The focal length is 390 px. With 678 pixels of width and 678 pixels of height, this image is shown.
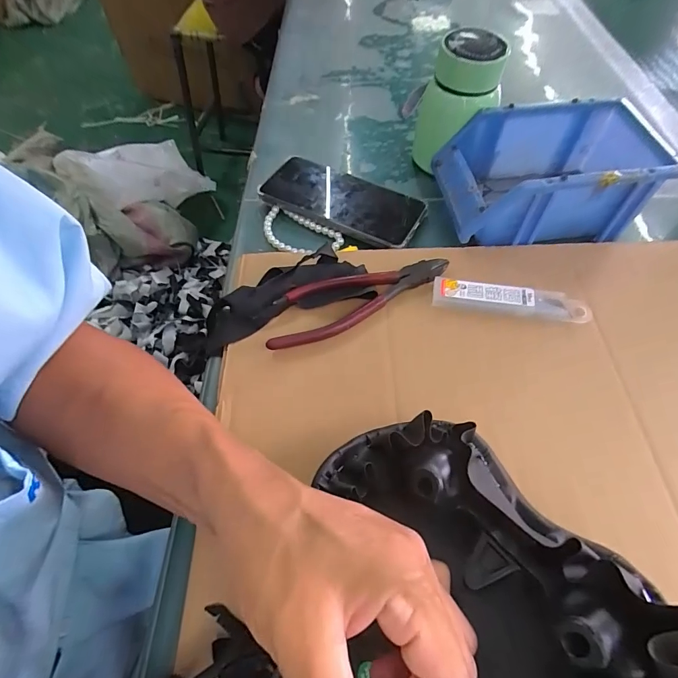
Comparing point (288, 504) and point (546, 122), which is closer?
point (288, 504)

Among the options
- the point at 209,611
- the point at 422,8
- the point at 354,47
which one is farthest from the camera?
the point at 422,8

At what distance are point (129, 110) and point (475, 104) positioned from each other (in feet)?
8.364

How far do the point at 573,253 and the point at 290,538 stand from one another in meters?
0.356

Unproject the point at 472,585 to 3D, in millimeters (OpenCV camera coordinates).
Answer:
(64, 118, 188)

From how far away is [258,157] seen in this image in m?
0.475

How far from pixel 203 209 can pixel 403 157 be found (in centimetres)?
132.8

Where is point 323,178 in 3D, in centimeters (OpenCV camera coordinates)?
(-1.7, -17.0, 41.6)

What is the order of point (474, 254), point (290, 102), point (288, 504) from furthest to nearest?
point (290, 102)
point (474, 254)
point (288, 504)

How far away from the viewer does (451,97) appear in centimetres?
39.3

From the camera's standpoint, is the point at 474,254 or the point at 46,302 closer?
the point at 46,302

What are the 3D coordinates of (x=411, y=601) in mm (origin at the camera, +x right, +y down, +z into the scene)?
(25, 90, 134)

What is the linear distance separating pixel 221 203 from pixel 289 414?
1.458 m

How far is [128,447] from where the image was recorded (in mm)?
206

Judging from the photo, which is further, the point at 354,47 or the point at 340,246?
the point at 354,47

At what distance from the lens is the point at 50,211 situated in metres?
0.199

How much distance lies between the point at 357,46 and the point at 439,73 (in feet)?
1.183

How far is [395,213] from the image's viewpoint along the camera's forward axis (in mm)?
389

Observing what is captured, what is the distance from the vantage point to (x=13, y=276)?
18.4 centimetres

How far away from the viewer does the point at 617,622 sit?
15.2 cm

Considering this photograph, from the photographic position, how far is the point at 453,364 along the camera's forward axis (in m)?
0.304

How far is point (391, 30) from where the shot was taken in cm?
71.9

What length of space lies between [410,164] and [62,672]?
0.564 meters
